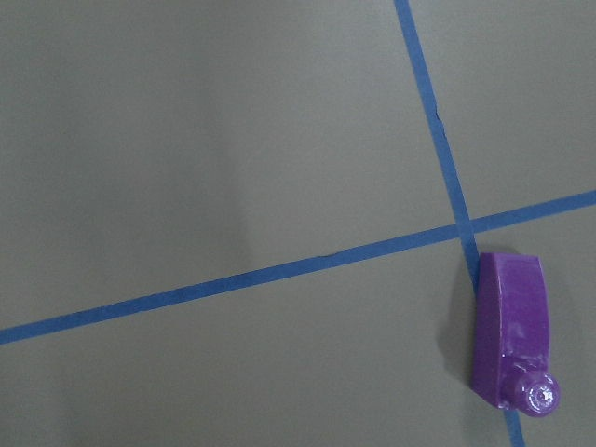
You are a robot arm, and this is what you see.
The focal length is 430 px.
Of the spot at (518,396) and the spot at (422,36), the spot at (422,36) is lower.
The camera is 12 inches above the table.
